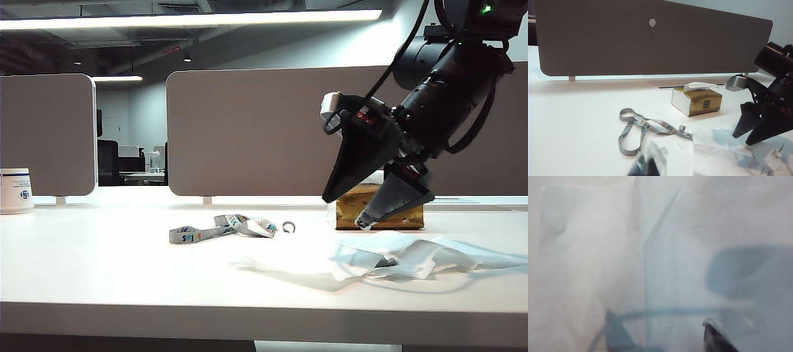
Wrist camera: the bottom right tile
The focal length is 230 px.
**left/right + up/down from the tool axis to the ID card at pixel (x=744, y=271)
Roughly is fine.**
0.07 m right, 0.00 m up.

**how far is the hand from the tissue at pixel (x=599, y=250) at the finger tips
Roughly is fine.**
About 0.08 m.

